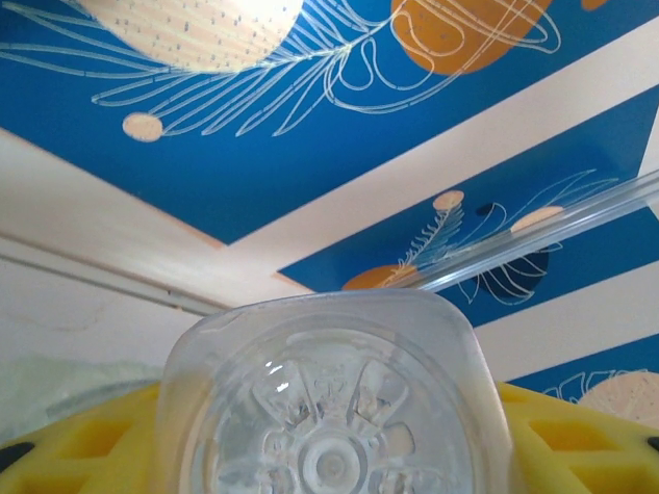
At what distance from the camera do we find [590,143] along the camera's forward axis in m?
0.60

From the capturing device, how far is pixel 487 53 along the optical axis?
1.364 feet

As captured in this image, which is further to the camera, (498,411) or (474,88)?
(474,88)

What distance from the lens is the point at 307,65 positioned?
37.9cm

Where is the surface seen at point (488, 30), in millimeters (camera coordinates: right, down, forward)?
(155, -210, 393)

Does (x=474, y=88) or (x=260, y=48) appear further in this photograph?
(x=474, y=88)

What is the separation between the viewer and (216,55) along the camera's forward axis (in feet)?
1.15

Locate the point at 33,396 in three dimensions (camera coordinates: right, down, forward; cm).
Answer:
(-29.7, 15.1, 40.9)

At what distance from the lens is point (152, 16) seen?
12.21 inches

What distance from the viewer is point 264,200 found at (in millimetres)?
536

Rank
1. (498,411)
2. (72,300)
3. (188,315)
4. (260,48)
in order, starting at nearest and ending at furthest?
(498,411) → (260,48) → (72,300) → (188,315)

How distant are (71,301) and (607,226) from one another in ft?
2.86

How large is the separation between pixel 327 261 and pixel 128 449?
0.66 m

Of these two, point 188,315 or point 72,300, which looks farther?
point 188,315

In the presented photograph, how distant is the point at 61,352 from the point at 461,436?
51.1 centimetres

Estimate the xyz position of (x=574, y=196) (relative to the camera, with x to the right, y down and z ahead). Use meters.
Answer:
(0.444, -0.092, 0.734)

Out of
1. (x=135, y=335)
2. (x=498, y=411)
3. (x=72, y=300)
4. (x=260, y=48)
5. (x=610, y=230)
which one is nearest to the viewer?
(x=498, y=411)

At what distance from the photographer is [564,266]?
0.76 meters

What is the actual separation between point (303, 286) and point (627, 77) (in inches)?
22.86

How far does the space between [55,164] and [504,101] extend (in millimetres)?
495

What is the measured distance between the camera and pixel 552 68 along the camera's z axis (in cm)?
45.4

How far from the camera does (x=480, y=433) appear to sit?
0.06 metres

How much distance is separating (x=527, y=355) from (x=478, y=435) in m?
0.78
